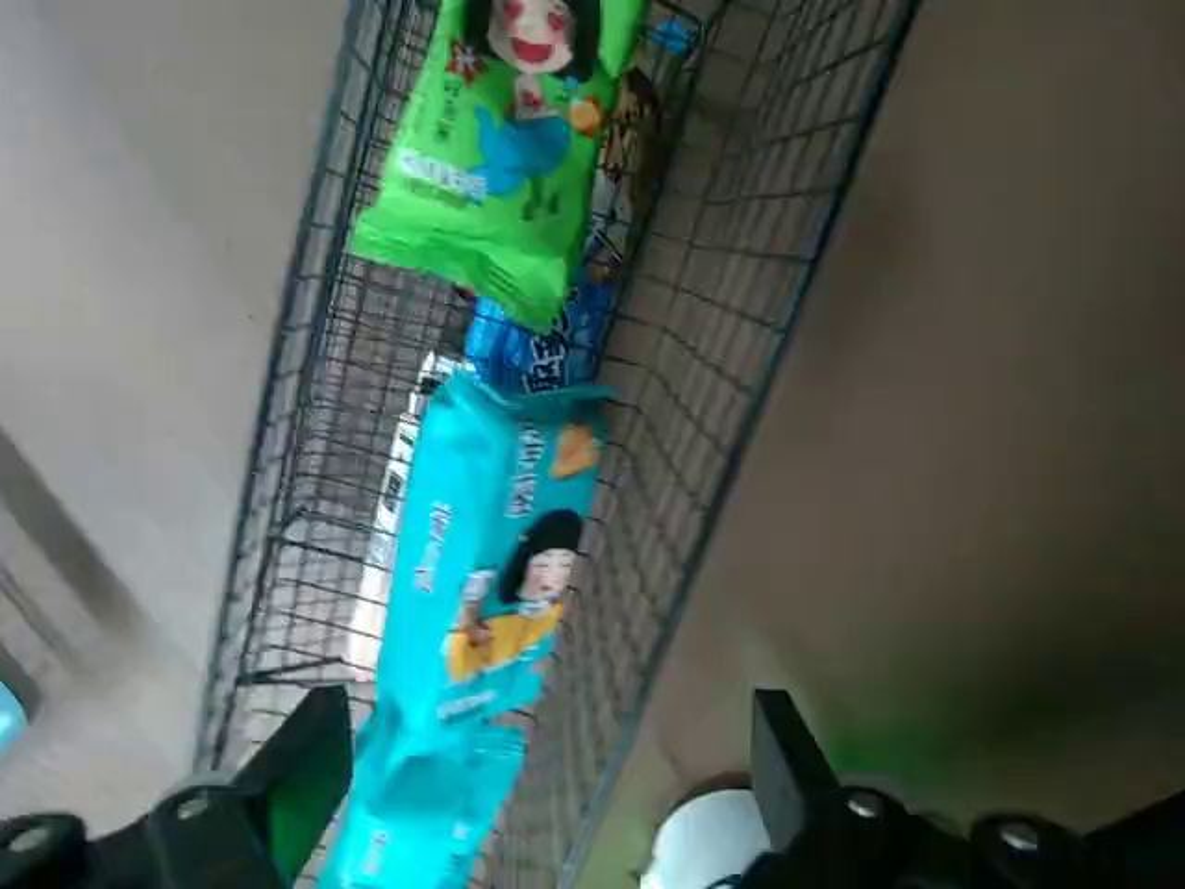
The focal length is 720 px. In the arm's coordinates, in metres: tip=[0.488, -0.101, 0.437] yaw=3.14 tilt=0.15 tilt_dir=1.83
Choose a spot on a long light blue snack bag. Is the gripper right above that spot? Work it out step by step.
Long light blue snack bag: pixel (486, 591)
Going straight down, the gripper lands at: (558, 585)
Gap right in the image ≈ -0.018 m
Gap up in the image ≈ 0.010 m
Image right, in the arm's axes = (cos(yaw), sin(yaw)) = (cos(3.14), sin(3.14)) = (-1.000, 0.002)
Image up, in the arm's axes = (-sin(yaw), cos(yaw)) = (-0.002, -1.000)
Move = gap right × image right + gap up × image up = -0.018 × (-1.000, 0.002) + 0.010 × (-0.002, -1.000) = (0.018, -0.010) m
Target = tip + move = (0.488, -0.101) + (0.018, -0.010) = (0.506, -0.111) m
Length of the move = √(0.018² + (-0.010)²) = 0.021 m
Lined up (within 0.02 m)? 0.021 ≥ 0.02, so no
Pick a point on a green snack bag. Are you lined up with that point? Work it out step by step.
Green snack bag: pixel (502, 147)
Going straight down, the gripper lands at: (558, 585)
Gap right in the image ≈ -0.009 m
Gap up in the image ≈ 0.118 m
Image right, in the arm's axes = (cos(yaw), sin(yaw)) = (cos(3.14), sin(3.14)) = (-1.000, 0.002)
Image up, in the arm's axes = (-sin(yaw), cos(yaw)) = (-0.002, -1.000)
Move = gap right × image right + gap up × image up = -0.009 × (-1.000, 0.002) + 0.118 × (-0.002, -1.000) = (0.009, -0.118) m
Target = tip + move = (0.488, -0.101) + (0.009, -0.118) = (0.497, -0.219) m
Length of the move = √(0.009² + (-0.118)²) = 0.118 m
Lined up (within 0.02 m)? 0.118 ≥ 0.02, so no
